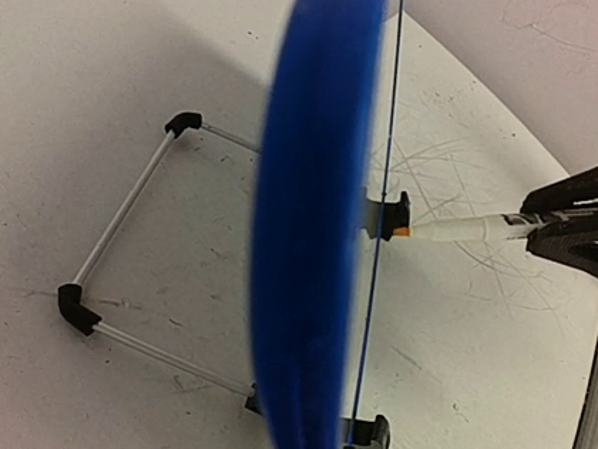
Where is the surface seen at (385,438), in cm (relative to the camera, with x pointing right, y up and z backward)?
(4.1, -10.3, -21.6)

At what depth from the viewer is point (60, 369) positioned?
190 millimetres

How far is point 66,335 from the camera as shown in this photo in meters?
0.20

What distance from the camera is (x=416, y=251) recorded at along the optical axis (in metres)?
0.35

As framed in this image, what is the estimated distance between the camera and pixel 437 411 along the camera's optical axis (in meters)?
0.27

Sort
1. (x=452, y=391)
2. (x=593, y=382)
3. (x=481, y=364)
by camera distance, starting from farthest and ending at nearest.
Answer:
(x=593, y=382) > (x=481, y=364) > (x=452, y=391)

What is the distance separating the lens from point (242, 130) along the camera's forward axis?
0.34m

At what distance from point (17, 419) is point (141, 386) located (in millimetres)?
59

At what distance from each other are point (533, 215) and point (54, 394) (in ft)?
0.69

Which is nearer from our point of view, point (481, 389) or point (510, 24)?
point (481, 389)

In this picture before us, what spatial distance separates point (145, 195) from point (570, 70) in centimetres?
60.3

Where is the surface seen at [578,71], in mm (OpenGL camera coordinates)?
(391, 217, -581)

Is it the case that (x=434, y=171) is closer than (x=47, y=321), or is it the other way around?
(x=47, y=321)

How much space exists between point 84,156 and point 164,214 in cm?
6.0

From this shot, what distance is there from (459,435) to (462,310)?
3.85 inches

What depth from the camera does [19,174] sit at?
0.23 meters

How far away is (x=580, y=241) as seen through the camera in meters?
0.17

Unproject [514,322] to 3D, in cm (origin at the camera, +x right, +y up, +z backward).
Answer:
(17.2, -7.8, -35.5)

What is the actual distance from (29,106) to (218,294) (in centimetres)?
16.5

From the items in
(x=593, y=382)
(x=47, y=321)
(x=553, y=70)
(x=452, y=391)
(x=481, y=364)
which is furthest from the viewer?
(x=553, y=70)

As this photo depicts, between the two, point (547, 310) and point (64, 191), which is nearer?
point (64, 191)

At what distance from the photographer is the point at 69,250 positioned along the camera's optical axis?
0.737 feet

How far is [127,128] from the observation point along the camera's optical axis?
0.29 metres
